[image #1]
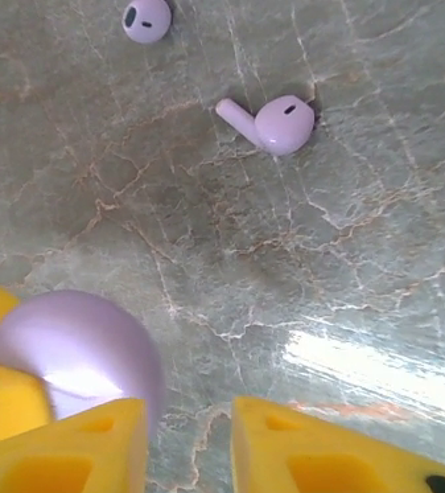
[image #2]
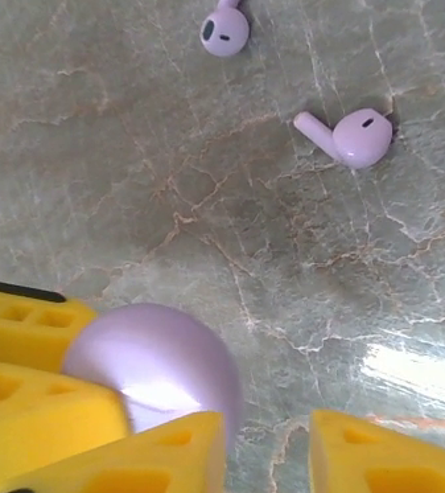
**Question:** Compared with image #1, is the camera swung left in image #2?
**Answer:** yes

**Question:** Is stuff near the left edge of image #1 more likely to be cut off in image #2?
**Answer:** no

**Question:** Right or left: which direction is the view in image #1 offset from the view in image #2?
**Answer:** right

